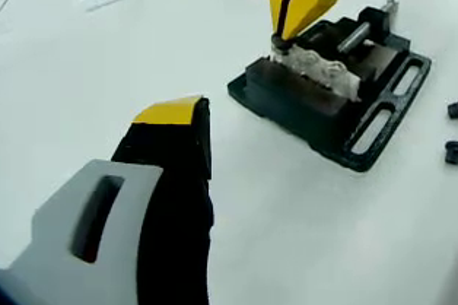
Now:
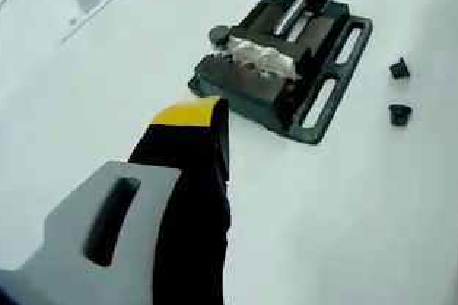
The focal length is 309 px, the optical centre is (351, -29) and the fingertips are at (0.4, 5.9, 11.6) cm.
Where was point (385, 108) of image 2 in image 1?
[441, 145]
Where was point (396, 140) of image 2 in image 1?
[449, 178]
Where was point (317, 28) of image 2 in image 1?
[380, 56]
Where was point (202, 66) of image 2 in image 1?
[254, 67]
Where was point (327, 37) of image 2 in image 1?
[388, 66]
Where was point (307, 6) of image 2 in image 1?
[370, 34]
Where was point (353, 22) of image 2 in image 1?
[413, 59]
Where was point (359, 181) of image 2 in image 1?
[408, 215]
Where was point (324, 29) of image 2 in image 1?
[387, 59]
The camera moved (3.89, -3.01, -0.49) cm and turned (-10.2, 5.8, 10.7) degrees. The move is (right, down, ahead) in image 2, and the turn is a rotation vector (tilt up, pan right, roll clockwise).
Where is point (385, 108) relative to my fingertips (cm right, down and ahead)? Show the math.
Match in image 1: (441, 145)
Lens distortion: too large to triangulate
Estimated depth ≈ 23.5 cm
Right of the camera ≈ 2.8 cm
Down from the camera ≈ 11.3 cm
Offset = (right, down, depth) − fingertips = (2.8, 11.3, 23.5) − (0.4, 5.9, 11.6) = (2.4, 5.4, 11.9) cm
Between the fingers? no
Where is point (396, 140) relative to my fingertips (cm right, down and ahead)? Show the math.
Match in image 1: (449, 178)
Lens distortion: too large to triangulate
Estimated depth ≈ 20.8 cm
Right of the camera ≈ 3.4 cm
Down from the camera ≈ 12.9 cm
Offset = (right, down, depth) − fingertips = (3.4, 12.9, 20.8) − (0.4, 5.9, 11.6) = (3.0, 7.0, 9.2) cm
Between the fingers? no
